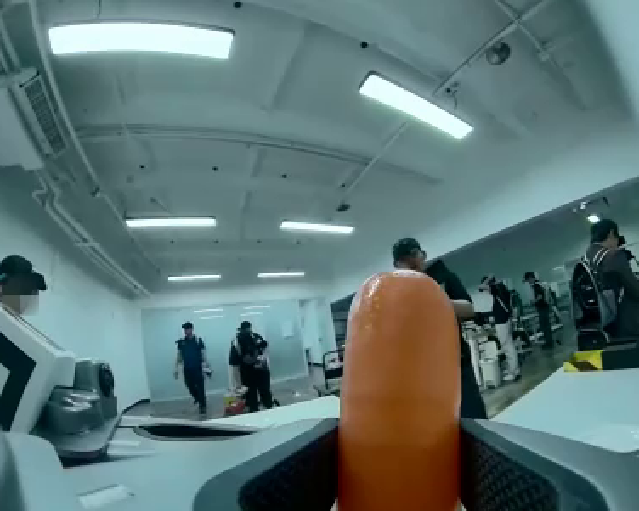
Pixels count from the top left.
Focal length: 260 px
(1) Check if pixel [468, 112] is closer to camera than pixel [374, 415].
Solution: No
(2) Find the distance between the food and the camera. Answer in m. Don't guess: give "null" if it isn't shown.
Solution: 0.06
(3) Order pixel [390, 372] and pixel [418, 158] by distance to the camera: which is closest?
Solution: pixel [390, 372]
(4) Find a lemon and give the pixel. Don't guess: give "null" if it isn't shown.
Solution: null
